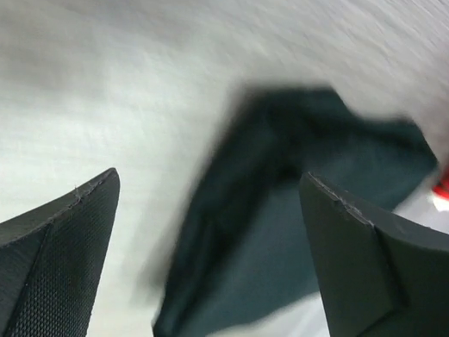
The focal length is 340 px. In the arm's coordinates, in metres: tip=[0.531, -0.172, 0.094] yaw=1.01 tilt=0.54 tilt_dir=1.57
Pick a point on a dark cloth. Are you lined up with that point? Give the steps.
Dark cloth: at (220, 261)
Going straight down, the gripper lands at: (159, 104)
Offset right in the image: about 0.035 m
Offset up in the image: about -0.160 m
Image right, in the arm's axes = (cos(yaw), sin(yaw)) = (cos(1.01), sin(1.01)) = (0.532, 0.847)
Image up, in the arm's axes = (-sin(yaw), cos(yaw)) = (-0.847, 0.532)
Move = offset right * image right + offset up * image up = 0.035 * (0.532, 0.847) + (-0.160) * (-0.847, 0.532) = (0.154, -0.055) m
Goal = tip + move = (0.531, -0.172) + (0.154, -0.055) = (0.685, -0.227) m
Length of the move = sqrt(0.154^2 + (-0.055)^2) = 0.164 m
Lined up (within 0.02 m)? 0.164 >= 0.02, so no
